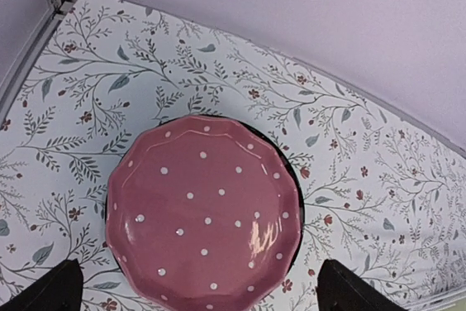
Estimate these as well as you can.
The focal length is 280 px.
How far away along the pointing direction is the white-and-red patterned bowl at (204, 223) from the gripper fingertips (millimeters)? 133 mm
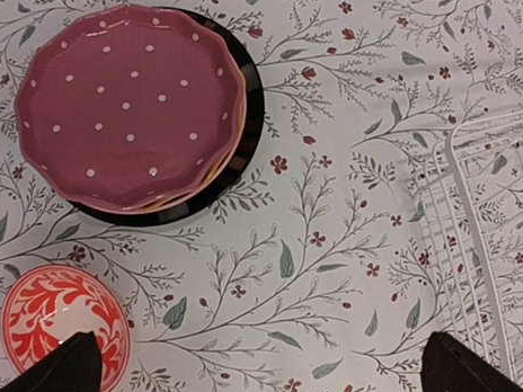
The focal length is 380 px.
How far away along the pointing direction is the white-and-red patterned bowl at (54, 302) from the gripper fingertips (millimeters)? 147 mm
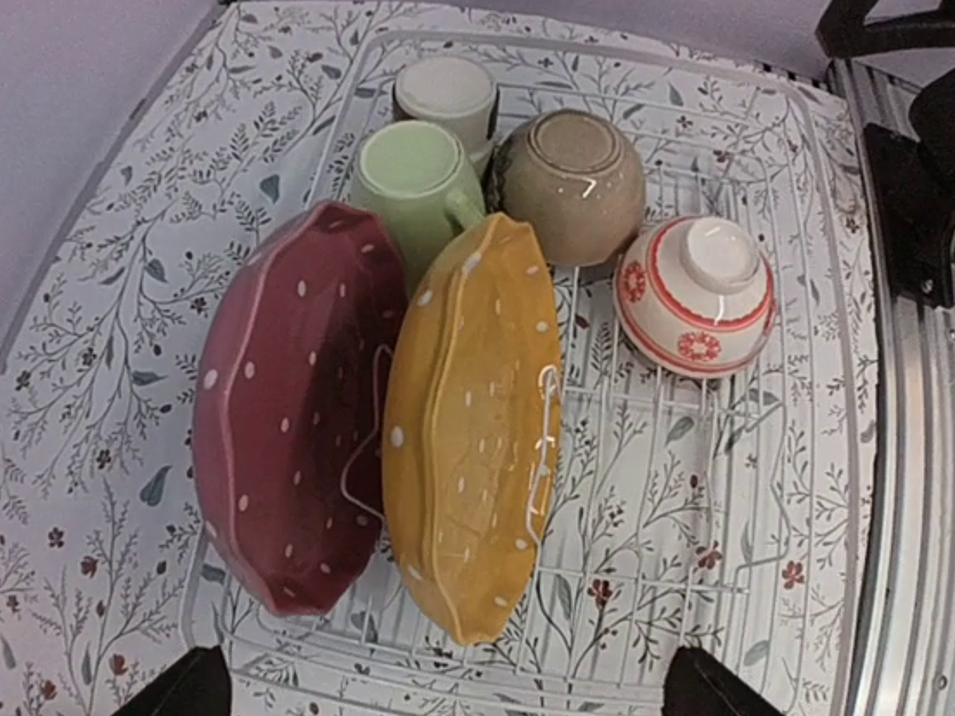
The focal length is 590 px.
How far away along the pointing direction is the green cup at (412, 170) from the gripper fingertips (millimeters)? 249 mm
